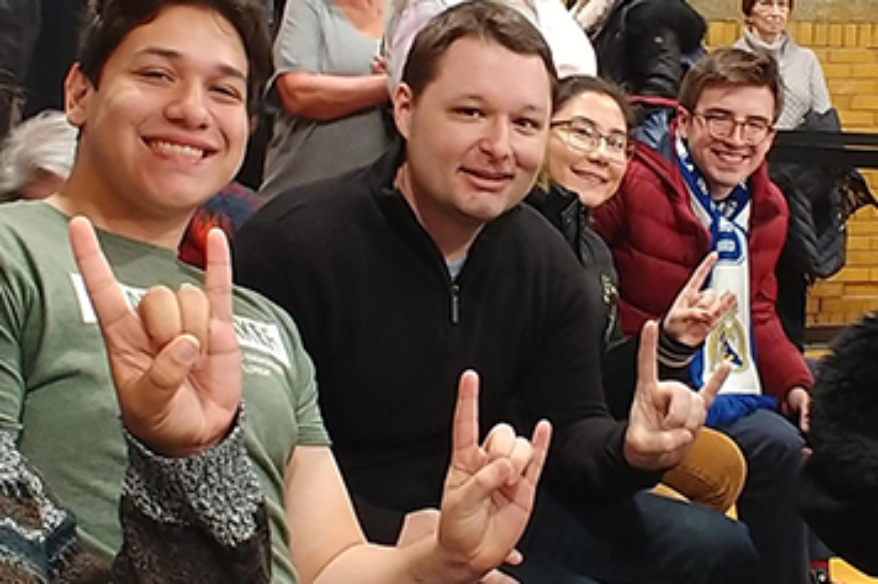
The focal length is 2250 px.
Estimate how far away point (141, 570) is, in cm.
211.5
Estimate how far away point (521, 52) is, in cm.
294.3
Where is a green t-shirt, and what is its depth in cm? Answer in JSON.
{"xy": [62, 370], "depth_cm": 242.4}
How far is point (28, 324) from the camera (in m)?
2.44
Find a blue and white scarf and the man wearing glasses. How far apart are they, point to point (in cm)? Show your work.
Blue and white scarf: pixel (726, 282), depth ≈ 376.9 cm
Man wearing glasses: pixel (750, 338), depth ≈ 379.0 cm
Gap in the image plane ≈ 10.6 cm
Depth gap = 379.0 − 376.9 = 2.1 cm
Total distance = √(gap in the image plane² + depth gap²) = √(10.6² + 2.1²) = 10.8 cm
